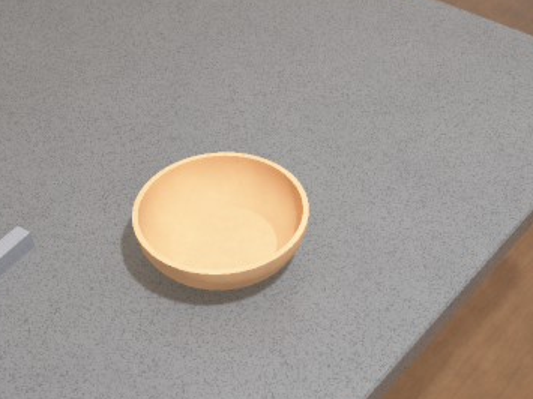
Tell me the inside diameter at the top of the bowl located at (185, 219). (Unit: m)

0.123 m

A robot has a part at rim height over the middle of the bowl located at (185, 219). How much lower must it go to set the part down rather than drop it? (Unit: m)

0.038 m

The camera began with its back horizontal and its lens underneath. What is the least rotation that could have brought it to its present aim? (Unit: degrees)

47 deg

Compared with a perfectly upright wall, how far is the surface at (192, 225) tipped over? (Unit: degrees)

89 deg

